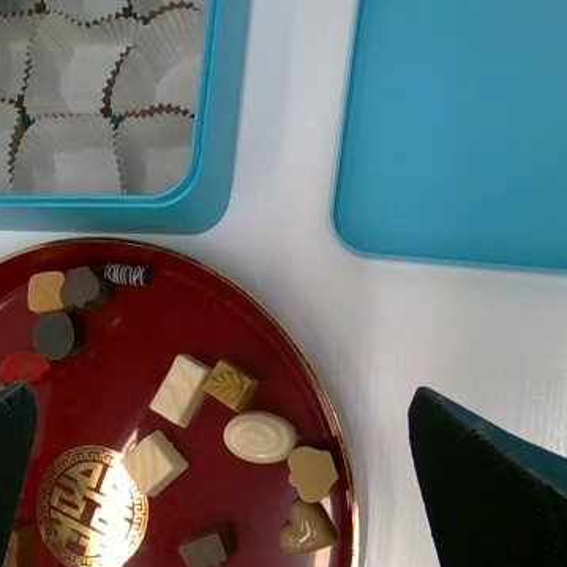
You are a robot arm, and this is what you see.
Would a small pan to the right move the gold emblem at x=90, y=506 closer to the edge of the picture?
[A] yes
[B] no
[A] yes
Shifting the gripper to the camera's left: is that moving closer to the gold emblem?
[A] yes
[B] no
[A] yes
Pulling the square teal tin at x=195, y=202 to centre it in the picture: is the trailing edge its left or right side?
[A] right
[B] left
[B] left
